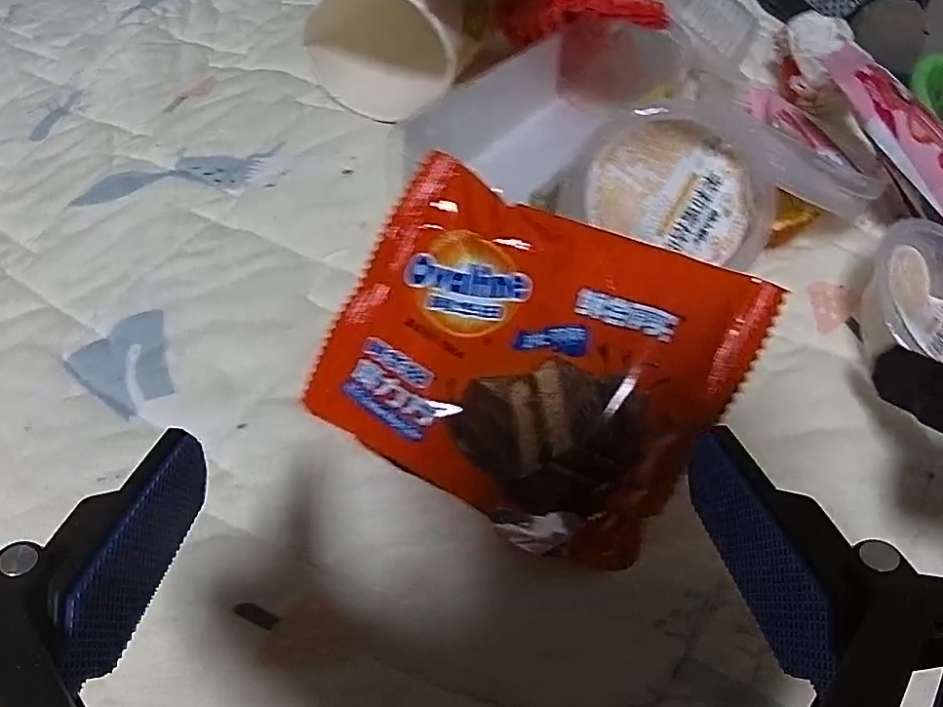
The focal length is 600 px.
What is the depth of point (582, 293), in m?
0.15
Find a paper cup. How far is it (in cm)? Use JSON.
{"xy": [386, 48], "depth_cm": 25.6}
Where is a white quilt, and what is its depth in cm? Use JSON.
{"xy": [94, 215], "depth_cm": 23.2}
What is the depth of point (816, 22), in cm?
23.7
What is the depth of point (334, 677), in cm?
12.5
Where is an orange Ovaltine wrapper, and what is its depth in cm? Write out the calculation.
Location: (538, 365)
Edge pixels: (463, 499), (601, 230)
Size in the image = √((601 - 463)² + (499 - 230)²) = 302 px
Actual size ≈ 7.6 cm
Depth = focal length · actual size / size in the image = 600 · 7.6 / 302 = 15.1 cm
